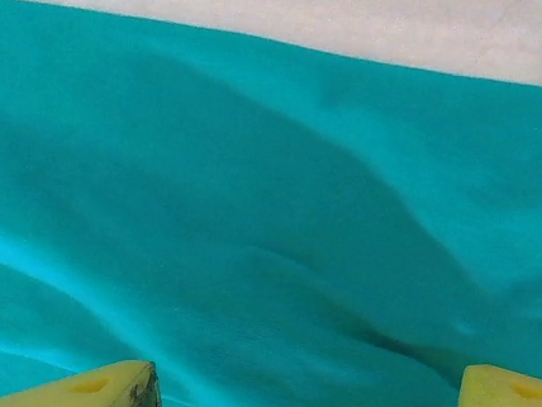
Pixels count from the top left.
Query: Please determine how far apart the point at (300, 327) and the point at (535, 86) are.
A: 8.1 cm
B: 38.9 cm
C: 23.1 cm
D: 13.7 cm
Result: A
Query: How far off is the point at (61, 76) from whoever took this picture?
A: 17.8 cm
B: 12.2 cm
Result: B
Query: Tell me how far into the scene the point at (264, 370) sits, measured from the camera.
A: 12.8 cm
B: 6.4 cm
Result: A
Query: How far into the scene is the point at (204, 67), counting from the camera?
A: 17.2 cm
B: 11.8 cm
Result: B
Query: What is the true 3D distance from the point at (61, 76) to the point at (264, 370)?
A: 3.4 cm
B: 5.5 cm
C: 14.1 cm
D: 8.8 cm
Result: D
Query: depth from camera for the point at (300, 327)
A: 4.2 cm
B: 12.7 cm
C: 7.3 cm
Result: B
